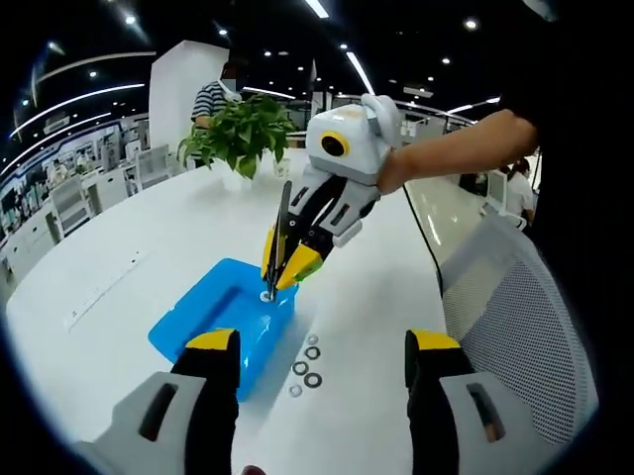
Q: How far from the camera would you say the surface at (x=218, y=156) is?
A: 0.5 m
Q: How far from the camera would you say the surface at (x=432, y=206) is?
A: 3.0 m
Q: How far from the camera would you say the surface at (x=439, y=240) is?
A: 2.1 m
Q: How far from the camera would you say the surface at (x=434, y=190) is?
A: 3.8 m
